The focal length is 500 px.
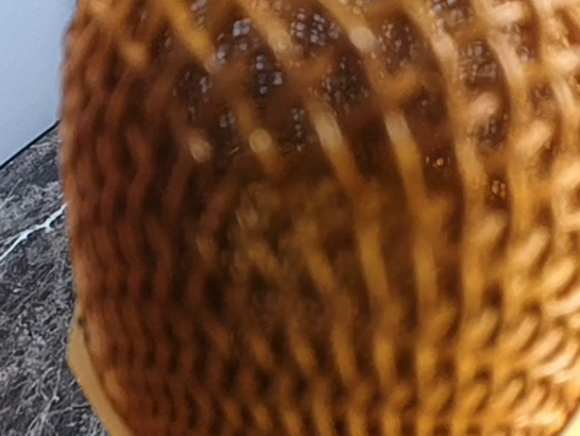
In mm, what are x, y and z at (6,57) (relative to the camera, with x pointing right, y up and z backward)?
(-400, 222, -596)

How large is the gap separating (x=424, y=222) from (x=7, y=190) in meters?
0.640

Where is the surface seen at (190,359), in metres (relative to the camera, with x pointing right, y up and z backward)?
(-0.011, -0.015, -0.052)

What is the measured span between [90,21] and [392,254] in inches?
1.57

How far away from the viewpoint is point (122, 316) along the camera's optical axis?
0.055 m

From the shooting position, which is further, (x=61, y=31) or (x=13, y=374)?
(x=61, y=31)

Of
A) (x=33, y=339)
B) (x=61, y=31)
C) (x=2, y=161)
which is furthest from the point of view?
(x=61, y=31)

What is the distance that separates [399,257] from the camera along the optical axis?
45 mm

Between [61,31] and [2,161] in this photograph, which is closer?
[2,161]

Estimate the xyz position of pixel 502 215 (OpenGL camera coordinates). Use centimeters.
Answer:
(2.0, 0.0, -4.4)

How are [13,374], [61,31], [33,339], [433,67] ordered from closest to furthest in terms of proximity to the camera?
[433,67]
[13,374]
[33,339]
[61,31]

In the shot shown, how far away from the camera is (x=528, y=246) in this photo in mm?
45

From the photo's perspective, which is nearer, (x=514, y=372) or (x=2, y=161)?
(x=514, y=372)

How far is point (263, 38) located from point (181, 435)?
0.046 metres

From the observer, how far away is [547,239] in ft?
0.149

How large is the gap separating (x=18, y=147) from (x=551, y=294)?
766 millimetres

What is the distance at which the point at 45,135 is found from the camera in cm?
70.6

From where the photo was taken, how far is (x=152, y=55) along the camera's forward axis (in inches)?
1.75

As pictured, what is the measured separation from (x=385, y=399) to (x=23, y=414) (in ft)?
1.261

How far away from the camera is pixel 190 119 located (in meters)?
0.045

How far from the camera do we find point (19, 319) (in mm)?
409

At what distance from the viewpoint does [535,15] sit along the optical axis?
1.62 inches

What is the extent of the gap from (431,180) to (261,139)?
0.052 ft
